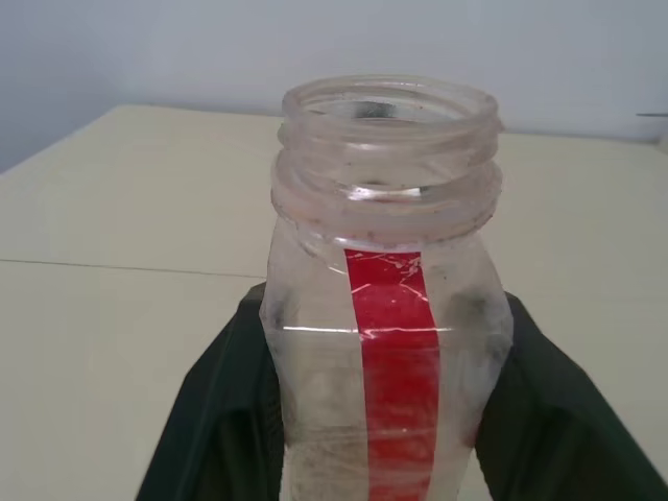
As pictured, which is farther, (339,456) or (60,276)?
(60,276)

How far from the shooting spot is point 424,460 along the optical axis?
0.230ft

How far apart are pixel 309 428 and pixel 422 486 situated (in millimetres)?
24

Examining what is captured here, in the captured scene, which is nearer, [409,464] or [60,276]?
[409,464]

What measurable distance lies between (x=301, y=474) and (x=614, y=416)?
52mm

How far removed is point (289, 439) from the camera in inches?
2.80

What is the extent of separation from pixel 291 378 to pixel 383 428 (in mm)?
17

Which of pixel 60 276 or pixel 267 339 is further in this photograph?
pixel 60 276

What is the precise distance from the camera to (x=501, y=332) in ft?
0.211

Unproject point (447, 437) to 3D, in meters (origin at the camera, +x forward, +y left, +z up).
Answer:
(0.068, -0.019, -0.030)

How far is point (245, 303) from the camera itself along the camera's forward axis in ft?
0.240

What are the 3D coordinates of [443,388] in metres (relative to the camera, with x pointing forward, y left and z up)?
(0.064, -0.017, -0.021)

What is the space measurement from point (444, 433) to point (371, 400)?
0.014m

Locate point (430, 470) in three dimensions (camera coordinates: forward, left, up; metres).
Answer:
(0.071, -0.017, -0.037)

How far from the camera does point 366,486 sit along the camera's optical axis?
7.5 cm

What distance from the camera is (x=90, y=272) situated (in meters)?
0.296

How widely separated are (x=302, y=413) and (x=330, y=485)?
0.019 metres

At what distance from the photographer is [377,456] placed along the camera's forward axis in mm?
70

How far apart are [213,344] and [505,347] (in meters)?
0.047

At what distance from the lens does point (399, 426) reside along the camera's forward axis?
0.067 metres

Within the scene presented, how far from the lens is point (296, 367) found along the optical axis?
0.065 meters
